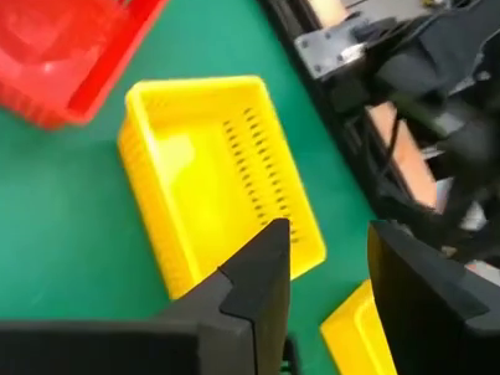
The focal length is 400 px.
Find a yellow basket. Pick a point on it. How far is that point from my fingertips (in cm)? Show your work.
Where the fingertips would meet: pixel (328, 239), depth ≈ 11.0 cm
Yellow basket: pixel (204, 145), depth ≈ 34.2 cm
Forward = object depth - fingertip depth = 34.2 - 11.0 = 23.2 cm
Right of the fingertips ≈ -8.4 cm
Down from the fingertips ≈ -3.8 cm
Total distance = sqrt(forward^2 + right^2 + down^2) = sqrt(23.2^2 + (-8.4)^2 + (-3.8)^2) = 25.0 cm
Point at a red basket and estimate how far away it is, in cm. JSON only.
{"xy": [27, 15], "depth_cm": 27.8}
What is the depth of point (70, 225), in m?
0.259
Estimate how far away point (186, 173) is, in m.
0.325
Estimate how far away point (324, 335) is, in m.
0.374
